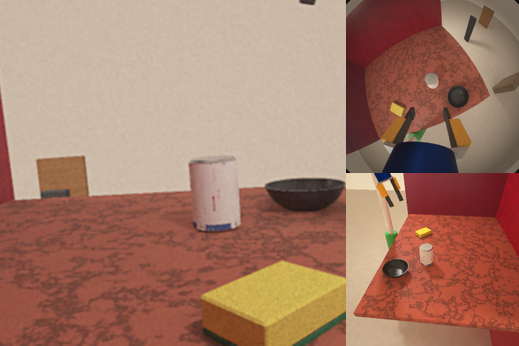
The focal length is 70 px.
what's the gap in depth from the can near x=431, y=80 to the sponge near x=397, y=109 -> My estimate is 72mm.
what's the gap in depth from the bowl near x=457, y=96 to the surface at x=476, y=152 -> My estimate is 467mm.
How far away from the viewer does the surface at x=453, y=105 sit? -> Around 428mm.
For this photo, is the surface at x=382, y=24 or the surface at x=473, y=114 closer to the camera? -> The surface at x=382, y=24 is closest.
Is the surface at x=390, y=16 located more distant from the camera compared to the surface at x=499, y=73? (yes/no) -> No.
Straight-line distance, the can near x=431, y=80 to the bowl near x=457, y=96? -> About 207mm.
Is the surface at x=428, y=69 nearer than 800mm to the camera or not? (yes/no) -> Yes.
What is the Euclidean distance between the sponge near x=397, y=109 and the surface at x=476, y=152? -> Estimated: 1774mm.
